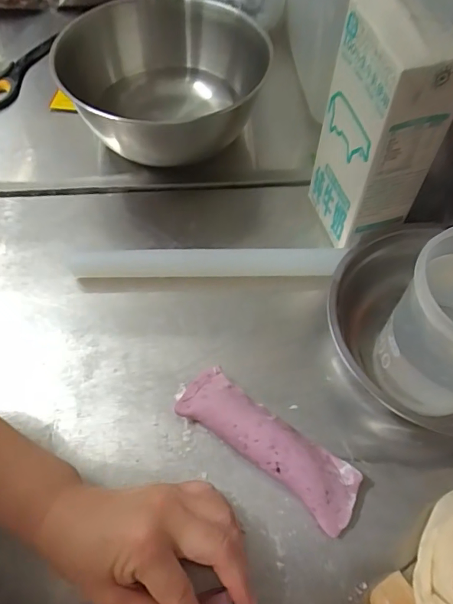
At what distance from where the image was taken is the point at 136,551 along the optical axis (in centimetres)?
25.8

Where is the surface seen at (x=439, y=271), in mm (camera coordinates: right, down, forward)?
(151, -21, 326)

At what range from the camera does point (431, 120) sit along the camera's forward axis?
332 mm

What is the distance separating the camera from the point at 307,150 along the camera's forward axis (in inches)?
21.18

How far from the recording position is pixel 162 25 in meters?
0.538

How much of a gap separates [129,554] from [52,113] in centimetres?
51.7

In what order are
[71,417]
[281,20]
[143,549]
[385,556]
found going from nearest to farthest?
[143,549], [385,556], [71,417], [281,20]

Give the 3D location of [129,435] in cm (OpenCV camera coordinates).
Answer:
(-7.8, 10.8, 36.9)

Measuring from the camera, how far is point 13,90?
1.985ft

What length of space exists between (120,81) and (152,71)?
0.041 metres

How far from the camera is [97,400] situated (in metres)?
0.384

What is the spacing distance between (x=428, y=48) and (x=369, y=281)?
0.183 meters

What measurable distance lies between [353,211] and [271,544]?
27.4 centimetres

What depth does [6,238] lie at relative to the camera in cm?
48.2

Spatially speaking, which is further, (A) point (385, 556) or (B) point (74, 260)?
(B) point (74, 260)

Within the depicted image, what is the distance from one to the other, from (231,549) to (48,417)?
18.4 centimetres

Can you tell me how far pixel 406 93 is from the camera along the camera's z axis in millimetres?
306

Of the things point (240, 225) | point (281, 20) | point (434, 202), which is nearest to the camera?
point (434, 202)

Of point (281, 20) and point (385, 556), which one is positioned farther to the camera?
point (281, 20)

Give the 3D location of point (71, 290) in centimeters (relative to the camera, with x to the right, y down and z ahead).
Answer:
(-14.7, -1.0, 44.1)

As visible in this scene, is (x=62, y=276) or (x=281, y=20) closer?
(x=62, y=276)

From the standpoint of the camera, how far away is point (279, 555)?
31.9cm

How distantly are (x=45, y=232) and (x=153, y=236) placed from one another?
0.114 metres
